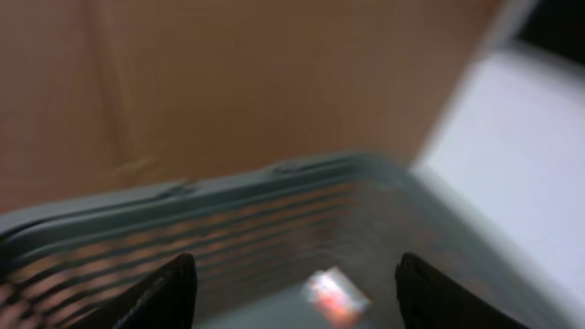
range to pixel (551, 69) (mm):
434
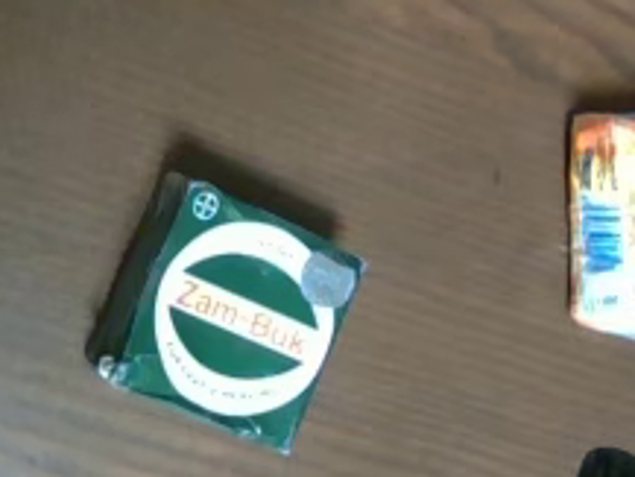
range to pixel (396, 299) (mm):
330
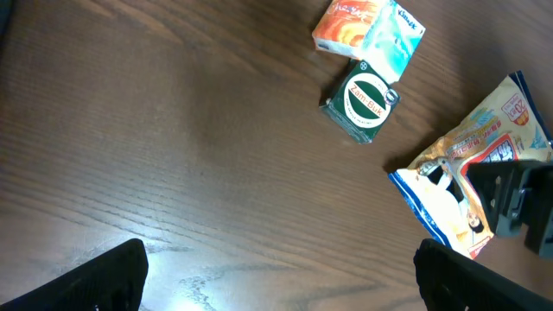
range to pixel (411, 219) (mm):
331
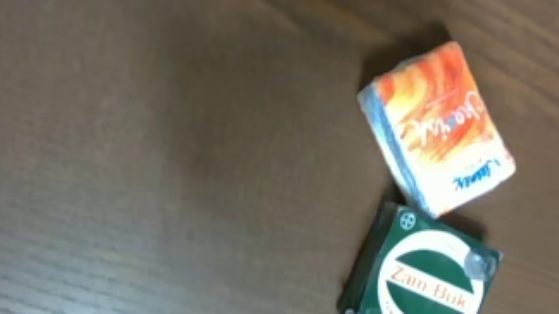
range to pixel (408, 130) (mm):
258
